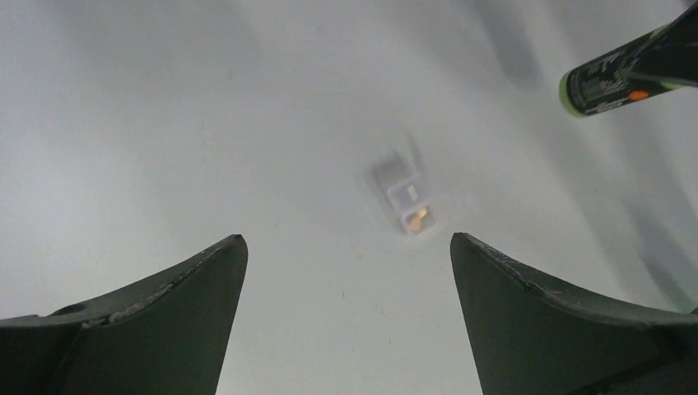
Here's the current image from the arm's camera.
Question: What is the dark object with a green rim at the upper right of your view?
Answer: A cylindrical container, possibly a can

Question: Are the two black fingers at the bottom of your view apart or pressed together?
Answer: They are apart, with a wide gap between them.

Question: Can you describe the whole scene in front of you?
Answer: I'm looking at a pale grey-white surface with soft shadows across it. Near the middle is a small, clear, box-like item with something orange at one end, and a dark cylinder with a green rim is at the upper right. Two black gripper fingers reach in from the bottom corners.

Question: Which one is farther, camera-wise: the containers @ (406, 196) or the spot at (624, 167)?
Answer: spot at (624, 167)

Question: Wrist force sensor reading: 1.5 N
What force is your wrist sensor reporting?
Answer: 1.5 N

